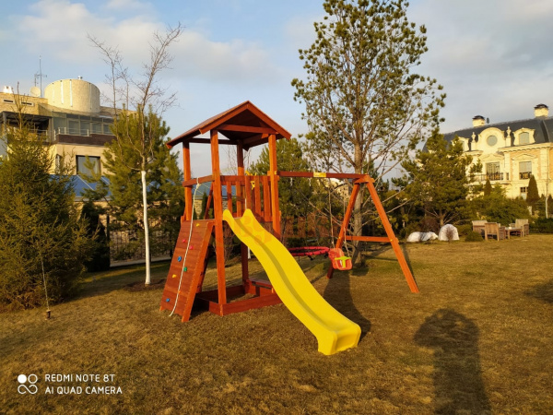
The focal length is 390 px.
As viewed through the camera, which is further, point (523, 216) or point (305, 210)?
point (523, 216)

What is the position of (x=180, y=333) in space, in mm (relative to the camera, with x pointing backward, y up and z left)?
(-5957, -1907, 1460)

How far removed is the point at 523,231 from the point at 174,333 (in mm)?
20568

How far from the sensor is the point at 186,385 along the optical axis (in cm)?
411

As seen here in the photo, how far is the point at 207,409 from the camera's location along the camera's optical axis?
141 inches

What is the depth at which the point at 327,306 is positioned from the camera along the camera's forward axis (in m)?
5.55

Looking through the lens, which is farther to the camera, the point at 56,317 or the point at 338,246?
the point at 338,246

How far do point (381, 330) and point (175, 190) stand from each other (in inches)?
408

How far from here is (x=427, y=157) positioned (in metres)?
21.5

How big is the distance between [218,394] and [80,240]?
625 centimetres

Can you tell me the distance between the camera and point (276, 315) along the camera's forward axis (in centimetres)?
670

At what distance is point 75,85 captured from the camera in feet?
119

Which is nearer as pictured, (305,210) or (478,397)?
(478,397)

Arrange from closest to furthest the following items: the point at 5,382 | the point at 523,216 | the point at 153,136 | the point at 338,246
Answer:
1. the point at 5,382
2. the point at 338,246
3. the point at 153,136
4. the point at 523,216

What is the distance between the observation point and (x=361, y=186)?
36.7 feet

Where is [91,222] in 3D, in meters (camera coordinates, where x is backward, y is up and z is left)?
(-13.90, -0.54, 6.54)

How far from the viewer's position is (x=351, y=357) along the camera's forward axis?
4695mm

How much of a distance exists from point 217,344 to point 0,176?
20.4 ft

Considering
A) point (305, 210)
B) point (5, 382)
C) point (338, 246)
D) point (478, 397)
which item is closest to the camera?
point (478, 397)

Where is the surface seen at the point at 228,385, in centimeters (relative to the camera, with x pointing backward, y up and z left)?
(-403, -183, 50)

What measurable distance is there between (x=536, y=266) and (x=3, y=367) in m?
12.0

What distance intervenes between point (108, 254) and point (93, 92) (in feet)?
92.0

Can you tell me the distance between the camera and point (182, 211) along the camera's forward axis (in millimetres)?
14312
